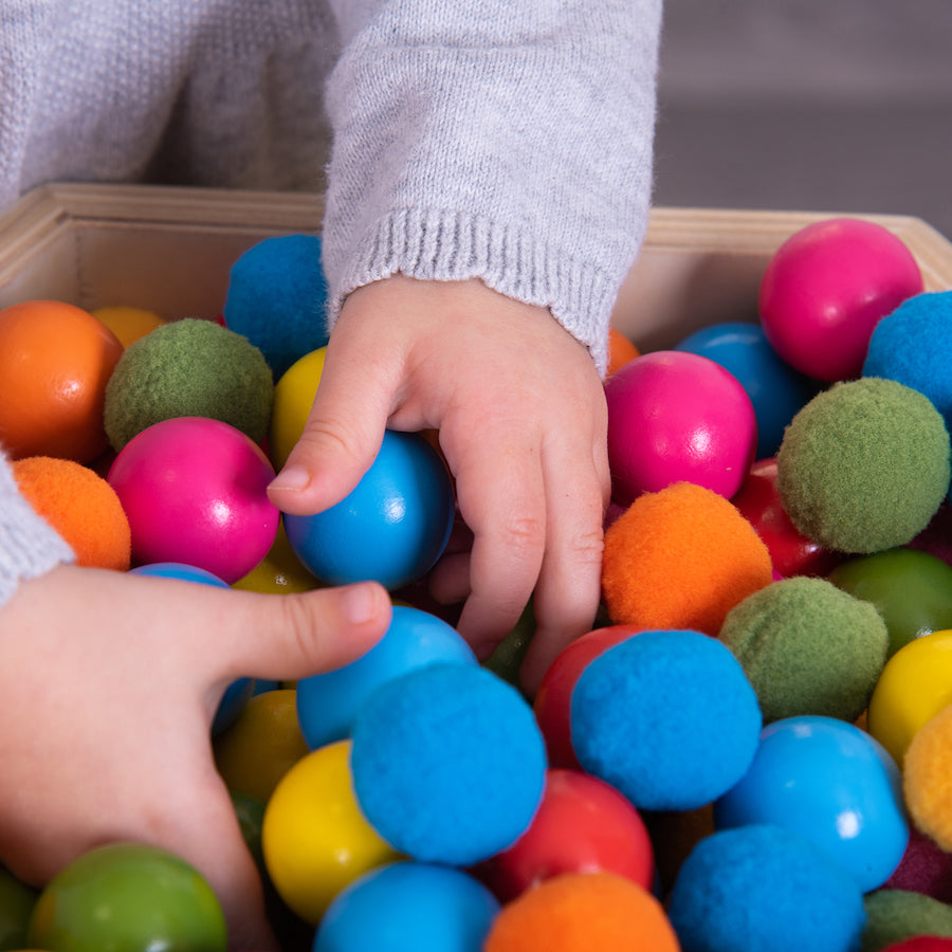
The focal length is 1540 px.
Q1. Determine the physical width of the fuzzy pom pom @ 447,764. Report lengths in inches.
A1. I'd put it at 1.5 inches.

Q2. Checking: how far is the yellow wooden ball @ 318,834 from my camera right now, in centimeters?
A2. Depth: 30.1 centimeters.

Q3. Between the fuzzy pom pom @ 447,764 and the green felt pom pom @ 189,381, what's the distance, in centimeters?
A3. Just about 16.8 centimeters.

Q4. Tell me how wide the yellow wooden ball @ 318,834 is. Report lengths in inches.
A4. 1.4 inches, roughly.

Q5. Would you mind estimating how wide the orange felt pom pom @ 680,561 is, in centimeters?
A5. Something like 4.0 centimeters.

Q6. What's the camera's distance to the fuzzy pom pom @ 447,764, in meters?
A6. About 0.284 meters from the camera.

